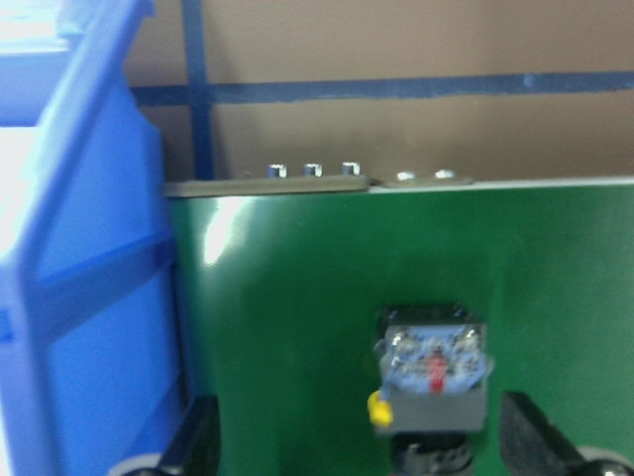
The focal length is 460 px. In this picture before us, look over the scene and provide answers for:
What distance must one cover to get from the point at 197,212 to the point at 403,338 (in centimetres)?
9.0

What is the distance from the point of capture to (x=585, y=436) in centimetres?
18.4

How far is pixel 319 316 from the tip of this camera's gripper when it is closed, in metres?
0.036

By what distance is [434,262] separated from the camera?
175 mm

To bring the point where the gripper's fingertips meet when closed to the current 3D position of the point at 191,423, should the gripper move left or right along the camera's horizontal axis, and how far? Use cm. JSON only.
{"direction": "left", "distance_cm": 4.8}

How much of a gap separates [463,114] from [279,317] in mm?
139

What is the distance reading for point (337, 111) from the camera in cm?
23.4

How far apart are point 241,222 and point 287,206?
1.9 cm

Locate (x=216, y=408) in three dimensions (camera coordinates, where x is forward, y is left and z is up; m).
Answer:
(0.142, 0.032, -0.052)

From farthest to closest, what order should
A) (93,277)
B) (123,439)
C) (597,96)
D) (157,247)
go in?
(597,96), (157,247), (123,439), (93,277)

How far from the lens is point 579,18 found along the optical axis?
0.730 ft

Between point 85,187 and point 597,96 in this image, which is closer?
point 85,187

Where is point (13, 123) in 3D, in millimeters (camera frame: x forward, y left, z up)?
(213, 142, 54)

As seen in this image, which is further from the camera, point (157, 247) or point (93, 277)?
point (157, 247)

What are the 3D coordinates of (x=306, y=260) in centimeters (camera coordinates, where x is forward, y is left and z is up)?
(17.6, 0.5, -0.8)

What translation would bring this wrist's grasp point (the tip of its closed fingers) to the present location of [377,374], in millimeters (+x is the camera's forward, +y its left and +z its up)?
(23, -11, 4)

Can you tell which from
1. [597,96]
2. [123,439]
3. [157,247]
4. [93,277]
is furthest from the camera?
[597,96]

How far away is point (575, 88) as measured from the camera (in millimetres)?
228

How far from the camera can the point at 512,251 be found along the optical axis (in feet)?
0.567

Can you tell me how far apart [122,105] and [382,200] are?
108 mm

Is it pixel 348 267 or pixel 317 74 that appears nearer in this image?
pixel 348 267

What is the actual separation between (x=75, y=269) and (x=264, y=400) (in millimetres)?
90

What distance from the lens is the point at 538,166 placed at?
235 mm

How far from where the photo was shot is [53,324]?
0.124m

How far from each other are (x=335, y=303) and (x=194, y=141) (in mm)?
120

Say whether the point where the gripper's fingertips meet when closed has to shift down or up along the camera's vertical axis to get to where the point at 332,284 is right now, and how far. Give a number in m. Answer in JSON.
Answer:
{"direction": "up", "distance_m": 0.040}

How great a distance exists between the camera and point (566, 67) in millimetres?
227
